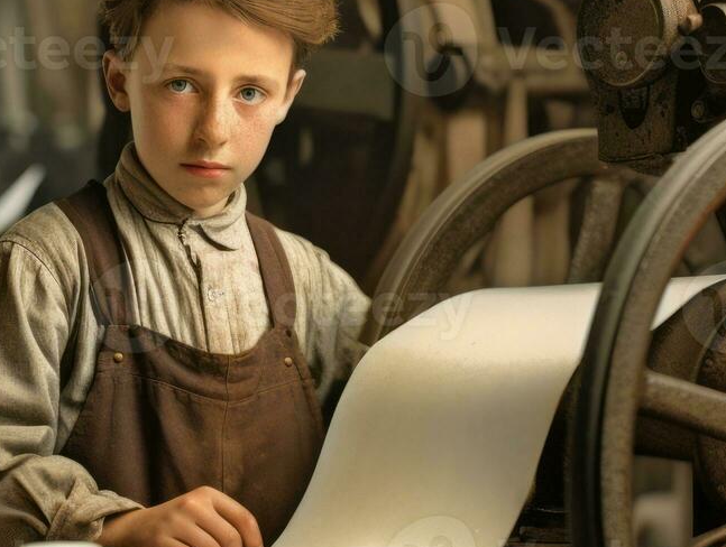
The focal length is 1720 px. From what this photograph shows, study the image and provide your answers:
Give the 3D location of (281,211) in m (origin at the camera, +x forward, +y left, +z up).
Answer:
(2.89, 0.14, 0.10)

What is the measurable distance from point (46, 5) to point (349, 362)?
1.14m

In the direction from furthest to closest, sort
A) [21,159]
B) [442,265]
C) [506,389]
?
[21,159] → [442,265] → [506,389]

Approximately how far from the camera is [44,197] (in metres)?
2.83

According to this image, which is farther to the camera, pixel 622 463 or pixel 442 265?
pixel 442 265

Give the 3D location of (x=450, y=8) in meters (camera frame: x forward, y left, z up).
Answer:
(2.88, -0.15, 0.44)

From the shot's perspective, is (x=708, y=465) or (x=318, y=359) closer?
(x=708, y=465)

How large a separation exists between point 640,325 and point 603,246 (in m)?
0.71

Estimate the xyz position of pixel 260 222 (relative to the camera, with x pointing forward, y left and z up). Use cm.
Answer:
(197, 12, 6)

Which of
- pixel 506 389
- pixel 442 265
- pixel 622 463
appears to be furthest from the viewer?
pixel 442 265

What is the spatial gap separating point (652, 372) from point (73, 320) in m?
0.65

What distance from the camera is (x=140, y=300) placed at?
1797 millimetres

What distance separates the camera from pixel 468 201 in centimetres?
197

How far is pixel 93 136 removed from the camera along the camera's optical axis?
2.85 metres

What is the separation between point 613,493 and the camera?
1309 mm

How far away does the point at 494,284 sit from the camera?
2906 millimetres

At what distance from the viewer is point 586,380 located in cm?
133

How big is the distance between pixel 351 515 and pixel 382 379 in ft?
0.52

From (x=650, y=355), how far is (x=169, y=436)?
0.51 meters

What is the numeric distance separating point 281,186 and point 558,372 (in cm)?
136

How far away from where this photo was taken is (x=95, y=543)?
5.24 feet

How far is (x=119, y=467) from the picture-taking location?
5.72ft
